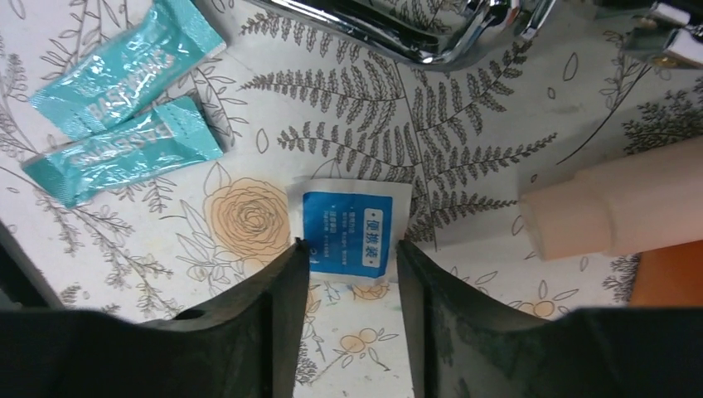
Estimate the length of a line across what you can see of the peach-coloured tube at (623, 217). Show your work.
Actual span ≈ 3.1 cm
Edges: (608, 161), (633, 253)
Span in the image = √((633 - 608)² + (253 - 161)²) = 95 px
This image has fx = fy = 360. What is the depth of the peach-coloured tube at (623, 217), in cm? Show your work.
Depth = focal length × actual span / span in the image = 360 × 3.1 / 95 = 11.7 cm
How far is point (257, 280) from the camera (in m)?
0.100
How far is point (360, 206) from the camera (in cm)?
14.3
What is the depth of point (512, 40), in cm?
11.4
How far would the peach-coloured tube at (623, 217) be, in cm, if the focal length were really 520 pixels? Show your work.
Depth = focal length × actual span / span in the image = 520 × 3.1 / 95 = 17.0 cm
